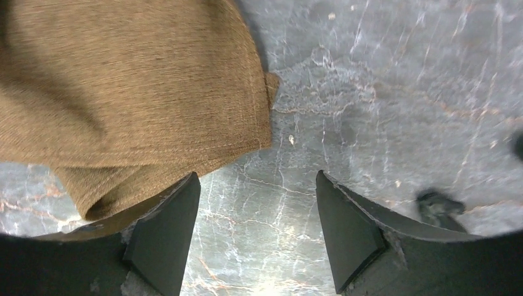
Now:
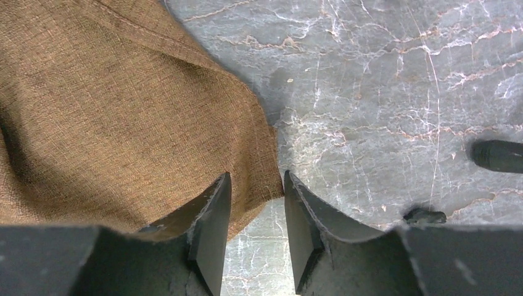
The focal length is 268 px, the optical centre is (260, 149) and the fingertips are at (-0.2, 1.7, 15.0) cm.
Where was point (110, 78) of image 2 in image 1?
out of view
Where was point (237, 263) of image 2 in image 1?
[229, 202]
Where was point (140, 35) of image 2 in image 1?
out of view
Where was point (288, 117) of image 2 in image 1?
[320, 57]
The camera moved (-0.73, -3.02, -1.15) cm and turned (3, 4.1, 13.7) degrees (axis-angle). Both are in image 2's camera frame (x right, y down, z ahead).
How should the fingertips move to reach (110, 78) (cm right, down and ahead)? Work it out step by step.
Same point in image 1: out of view, so can't triangulate
Depth ≈ 15.9 cm
Right of the camera = (x - centre x) × depth / focal length = (110 - 260) × 15.9 / 268 = -8.9 cm
Down from the camera = (y - centre y) × depth / focal length = (78 - 149) × 15.9 / 268 = -4.2 cm
From the fingertips = (right, down, depth) - fingertips = (-8.9, -4.2, 15.9) - (-0.2, 1.7, 15.0) = (-8.7, -5.9, 0.9) cm
Between the fingers? no
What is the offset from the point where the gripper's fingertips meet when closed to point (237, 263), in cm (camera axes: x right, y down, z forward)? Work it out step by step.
Same point in image 1: (229, 202)
Lens distortion: small
With the camera's turn undone = (229, 202) rotated by (-3, -4.1, -13.7) degrees = (225, 225)
Shift in y = 225 - 263 = -38 px
Pixels from centre = 225 - 149 = 76 px
Depth = (focal length × move down - pixels from centre × move ahead) / shift = (268 × (-3.02) - 76 × (-1.15)) / (-38) = (-809.36 - (-87.4)) / (-38) = -721.96 / (-38) = 19.0 cm
Right of the camera = (x - centre x) × depth / focal length = (237 - 260) × 19.0 / 268 = -1.6 cm
Down from the camera = (y - centre y) × depth / focal length = (263 - 149) × 19.0 / 268 = 8.1 cm
From the fingertips = (right, down, depth) - fingertips = (-1.6, 8.1, 19.0) - (-0.2, 1.7, 15.0) = (-1.4, 6.4, 4.0) cm
Between the fingers? no
